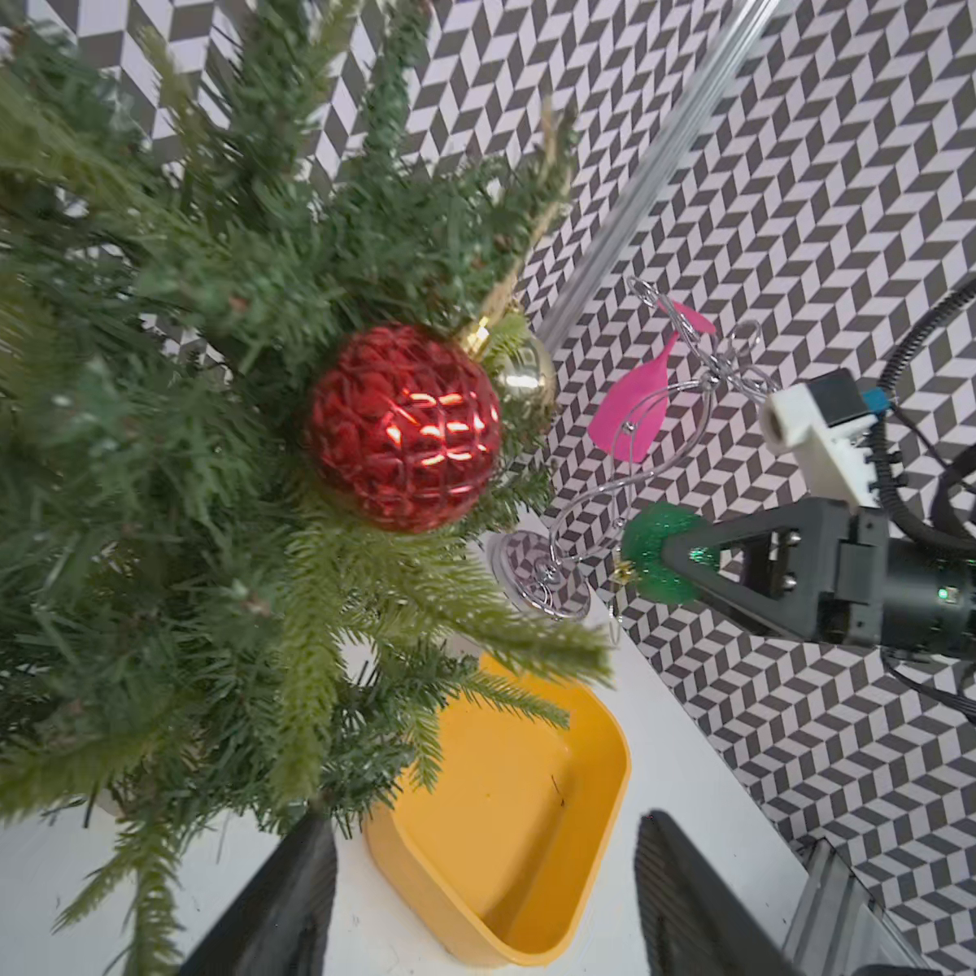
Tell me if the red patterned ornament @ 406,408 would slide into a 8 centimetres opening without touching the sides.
yep
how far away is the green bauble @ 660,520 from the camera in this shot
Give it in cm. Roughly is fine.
~30 centimetres
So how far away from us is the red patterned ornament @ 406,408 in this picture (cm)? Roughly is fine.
~14 centimetres
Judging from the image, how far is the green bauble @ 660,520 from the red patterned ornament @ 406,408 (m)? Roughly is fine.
~0.21 metres
